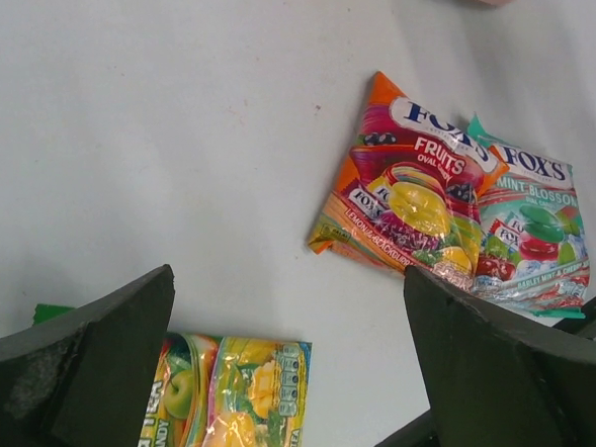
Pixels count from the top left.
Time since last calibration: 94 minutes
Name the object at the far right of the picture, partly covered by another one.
a teal packet with fruit pictures
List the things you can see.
colorful fruit-printed packets, white surface, dark gripper fingers
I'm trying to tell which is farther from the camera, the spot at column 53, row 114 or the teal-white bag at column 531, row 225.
The teal-white bag at column 531, row 225 lies farther out.
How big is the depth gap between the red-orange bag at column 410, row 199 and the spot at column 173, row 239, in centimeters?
Roughly 4.0 centimetres farther from the camera.
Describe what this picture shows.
Several colorful packets with fruit pictures lie on a white surface, with two dark gripper fingers reaching in from the bottom.
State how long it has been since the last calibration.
94 minutes
